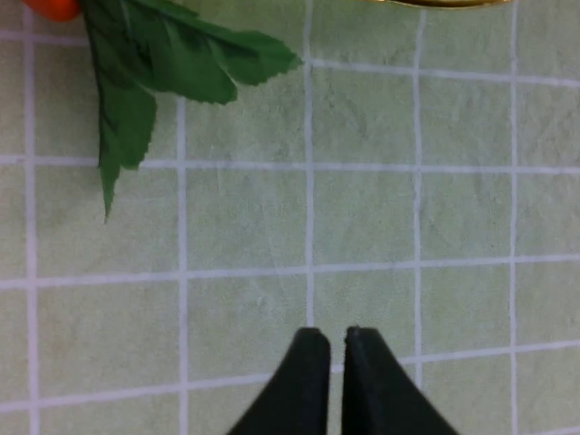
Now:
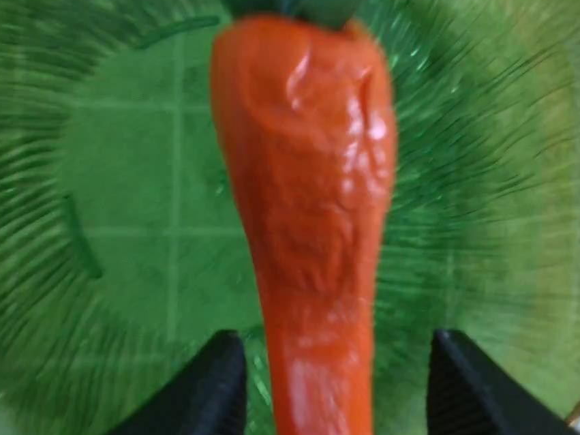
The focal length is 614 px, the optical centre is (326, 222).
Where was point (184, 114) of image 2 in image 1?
out of view
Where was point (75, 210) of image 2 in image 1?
out of view
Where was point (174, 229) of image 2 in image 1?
out of view
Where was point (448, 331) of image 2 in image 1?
on the gripper
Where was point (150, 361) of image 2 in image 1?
out of view
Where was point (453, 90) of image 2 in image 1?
out of view
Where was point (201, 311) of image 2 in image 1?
out of view
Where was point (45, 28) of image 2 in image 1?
out of view
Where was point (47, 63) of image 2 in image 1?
out of view
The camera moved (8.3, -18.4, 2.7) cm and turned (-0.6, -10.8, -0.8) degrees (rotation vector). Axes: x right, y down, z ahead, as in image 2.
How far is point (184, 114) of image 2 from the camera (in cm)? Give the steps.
Same point in image 1: out of view, so can't triangulate
Estimated depth ≈ 20.0 cm
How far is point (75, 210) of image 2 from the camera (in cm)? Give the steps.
Same point in image 1: out of view, so can't triangulate
Estimated depth ≈ 19.4 cm
